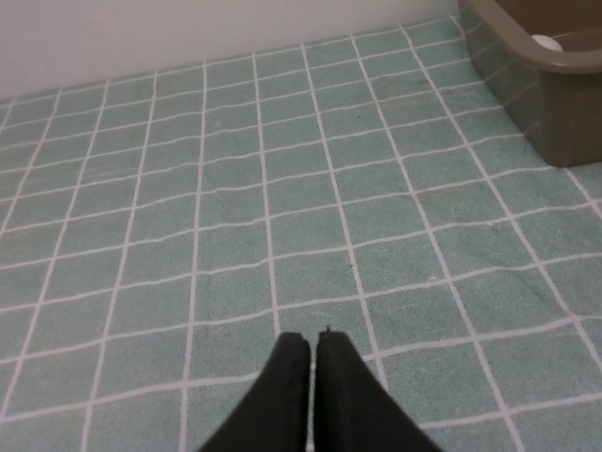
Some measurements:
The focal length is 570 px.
What is the true 3D distance from the bin located at x=586, y=118 to pixel x=236, y=92? Report lengths in inches. Just the number.
11.2
Is the bin located at x=586, y=118 or is pixel x=438, y=420 the farther one from the camera?
bin located at x=586, y=118
What's farther from the viewpoint: pixel x=538, y=110 or pixel x=236, y=92?
pixel x=236, y=92
Is pixel x=473, y=118 more remote from the camera than pixel x=7, y=105? Return a boolean.
false
For this image, determine the depth of pixel x=71, y=368. Report lengths in inches. Just the number.
11.6
Distance from camera to pixel x=534, y=83: does it exceed 8 in? Return a boolean.
true
Please give distance of pixel x=438, y=420 from pixel x=7, y=105. Report lengths in inches. Just the number.
19.6
